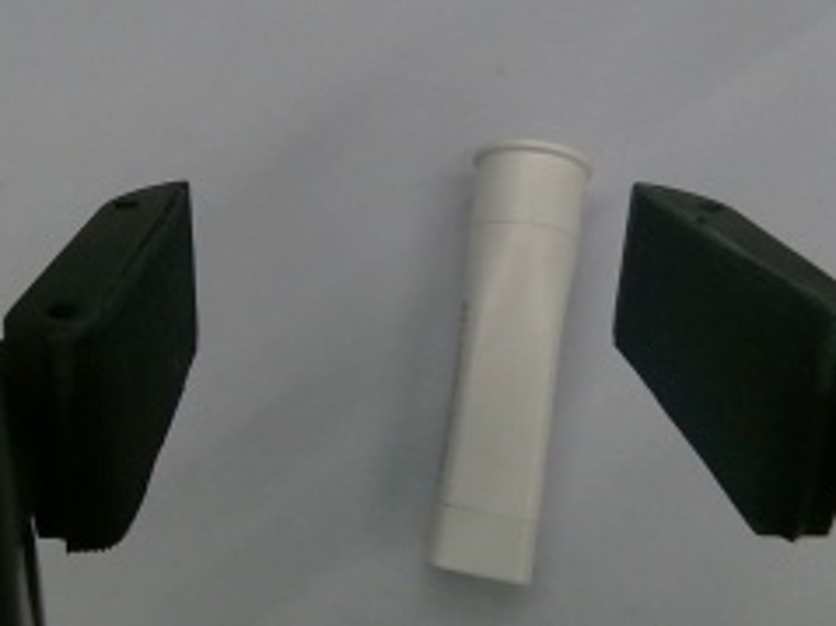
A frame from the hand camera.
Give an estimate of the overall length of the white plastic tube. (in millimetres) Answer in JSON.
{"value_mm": 88}

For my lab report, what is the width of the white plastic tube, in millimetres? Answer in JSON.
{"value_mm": 18}

